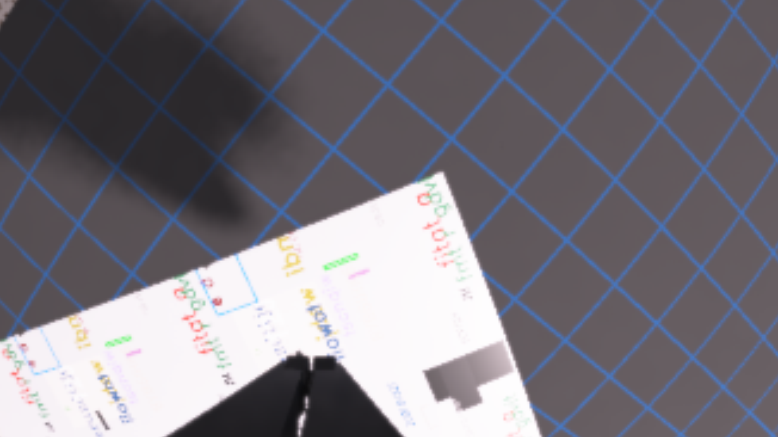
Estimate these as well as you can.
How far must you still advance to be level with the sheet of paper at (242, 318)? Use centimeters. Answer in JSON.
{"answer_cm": 5.9}
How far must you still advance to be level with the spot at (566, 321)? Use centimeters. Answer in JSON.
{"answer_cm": 5.6}
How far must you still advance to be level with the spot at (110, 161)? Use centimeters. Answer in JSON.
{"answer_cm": 5.9}
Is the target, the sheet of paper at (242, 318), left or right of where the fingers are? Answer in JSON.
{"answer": "left"}
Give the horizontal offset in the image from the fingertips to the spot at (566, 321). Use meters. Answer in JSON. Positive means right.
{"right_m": 0.091}
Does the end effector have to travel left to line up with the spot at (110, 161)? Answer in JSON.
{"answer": true}
